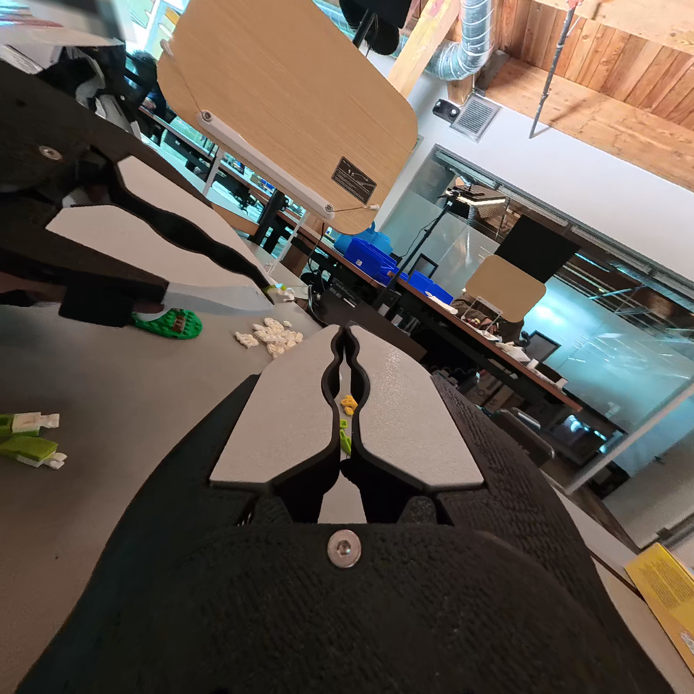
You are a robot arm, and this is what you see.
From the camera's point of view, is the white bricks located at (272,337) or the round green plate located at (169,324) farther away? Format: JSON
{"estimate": "white bricks"}
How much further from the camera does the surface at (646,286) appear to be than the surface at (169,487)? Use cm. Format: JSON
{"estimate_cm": 305.0}
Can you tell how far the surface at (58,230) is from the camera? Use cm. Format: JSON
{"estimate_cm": 10.5}
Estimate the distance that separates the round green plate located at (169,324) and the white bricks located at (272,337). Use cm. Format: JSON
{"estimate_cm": 11.0}
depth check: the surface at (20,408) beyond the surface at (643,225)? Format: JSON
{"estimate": false}
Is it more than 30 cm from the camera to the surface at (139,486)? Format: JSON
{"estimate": false}
